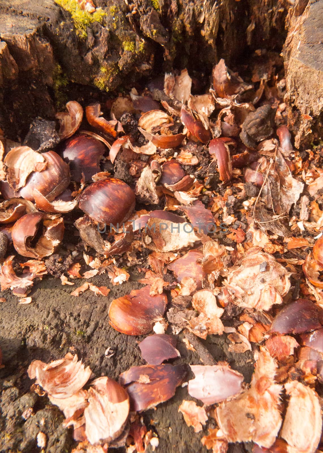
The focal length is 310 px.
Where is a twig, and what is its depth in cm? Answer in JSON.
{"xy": [200, 348], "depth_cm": 12.9}
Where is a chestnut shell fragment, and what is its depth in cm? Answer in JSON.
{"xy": [152, 384], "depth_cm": 11.8}
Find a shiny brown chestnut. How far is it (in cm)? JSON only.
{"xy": [107, 201], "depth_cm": 15.0}
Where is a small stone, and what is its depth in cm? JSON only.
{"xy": [258, 126], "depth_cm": 17.4}
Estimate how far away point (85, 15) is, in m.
0.158
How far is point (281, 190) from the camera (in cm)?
16.9
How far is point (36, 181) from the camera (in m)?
0.155
